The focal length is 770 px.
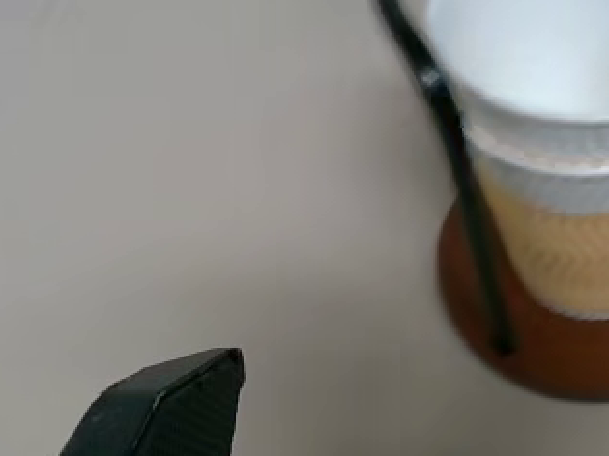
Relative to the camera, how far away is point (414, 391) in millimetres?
233

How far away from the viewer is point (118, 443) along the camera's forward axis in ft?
0.232

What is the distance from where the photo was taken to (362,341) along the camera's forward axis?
248mm

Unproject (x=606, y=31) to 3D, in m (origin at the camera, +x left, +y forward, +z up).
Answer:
(-0.075, 0.189, 0.049)

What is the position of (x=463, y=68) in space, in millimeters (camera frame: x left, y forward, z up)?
(-38, 183, 38)

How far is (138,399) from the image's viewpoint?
7.7 cm

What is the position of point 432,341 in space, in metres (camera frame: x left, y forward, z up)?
(-0.041, 0.242, -0.036)

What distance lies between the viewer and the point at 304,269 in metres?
0.273

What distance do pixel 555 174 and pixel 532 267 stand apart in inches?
2.15

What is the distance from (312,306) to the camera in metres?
0.262

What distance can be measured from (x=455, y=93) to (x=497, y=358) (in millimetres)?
95

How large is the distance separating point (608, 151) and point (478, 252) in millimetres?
60

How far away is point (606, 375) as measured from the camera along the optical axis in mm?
213

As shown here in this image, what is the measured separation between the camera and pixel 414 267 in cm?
26.0

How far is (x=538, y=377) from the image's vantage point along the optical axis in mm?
220

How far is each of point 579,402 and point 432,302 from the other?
59 mm

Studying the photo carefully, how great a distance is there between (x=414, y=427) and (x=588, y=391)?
0.174 ft
